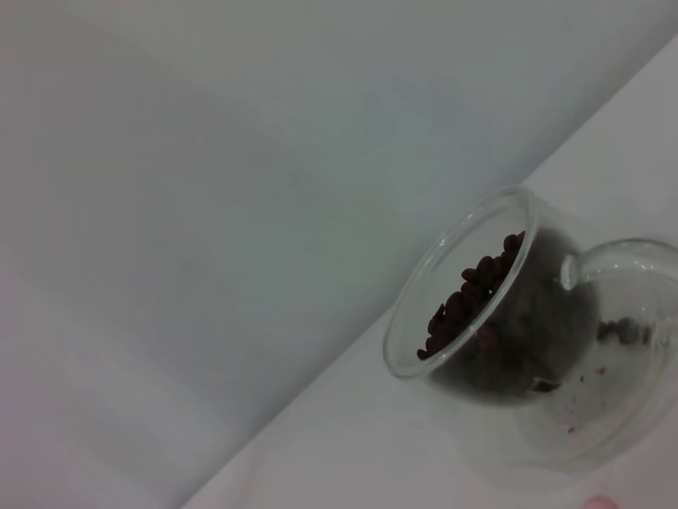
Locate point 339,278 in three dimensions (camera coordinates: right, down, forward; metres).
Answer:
(-0.006, 0.018, 0.529)

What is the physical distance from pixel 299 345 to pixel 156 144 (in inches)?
8.27

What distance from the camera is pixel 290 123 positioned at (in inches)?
18.24

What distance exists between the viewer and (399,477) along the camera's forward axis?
0.352 m

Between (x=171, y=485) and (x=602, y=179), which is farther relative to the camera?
(x=171, y=485)

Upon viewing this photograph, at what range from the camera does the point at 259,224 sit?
0.509 meters

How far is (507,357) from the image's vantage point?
22.3cm

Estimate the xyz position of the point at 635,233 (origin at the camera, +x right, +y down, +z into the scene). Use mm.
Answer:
(137, -11, 307)

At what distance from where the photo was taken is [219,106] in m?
0.463

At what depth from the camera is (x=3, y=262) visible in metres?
0.552

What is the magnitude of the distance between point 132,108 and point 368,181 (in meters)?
0.180

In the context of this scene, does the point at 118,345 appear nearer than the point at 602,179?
No

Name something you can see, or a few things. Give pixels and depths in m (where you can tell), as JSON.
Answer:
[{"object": "beans", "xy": [467, 302], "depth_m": 0.268}, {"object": "glass", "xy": [510, 318]}]

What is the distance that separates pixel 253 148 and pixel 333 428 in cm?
21.4

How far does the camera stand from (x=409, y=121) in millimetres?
454

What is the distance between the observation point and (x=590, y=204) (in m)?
0.357

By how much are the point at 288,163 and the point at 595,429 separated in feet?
0.996

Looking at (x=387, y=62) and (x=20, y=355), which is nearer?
(x=387, y=62)
